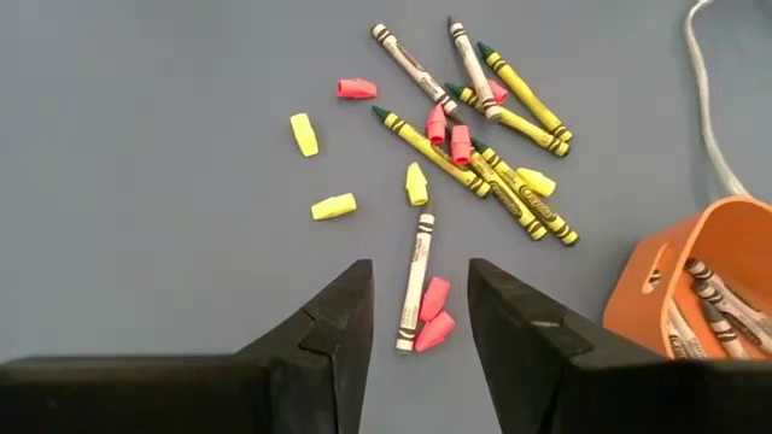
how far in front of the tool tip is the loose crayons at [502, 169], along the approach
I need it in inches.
5.7 in.
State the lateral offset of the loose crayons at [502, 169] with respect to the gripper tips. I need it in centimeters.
It comes to 6.1 cm to the right.
